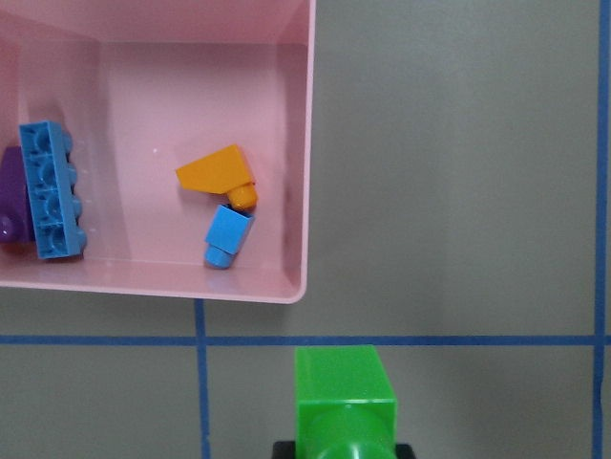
Tallying items from right to left across the image, does the orange sloped block near x=221, y=172 get tallied before the purple block near x=15, y=215?
=> yes
If you numbered the orange sloped block near x=221, y=172 and the purple block near x=15, y=215 from left to right, which would get number 1: the purple block near x=15, y=215 or the orange sloped block near x=221, y=172?
=> the purple block
Suppose the lens faces south horizontally: is the pink box near x=156, y=83 more to the east or west of the image centre?
=> east
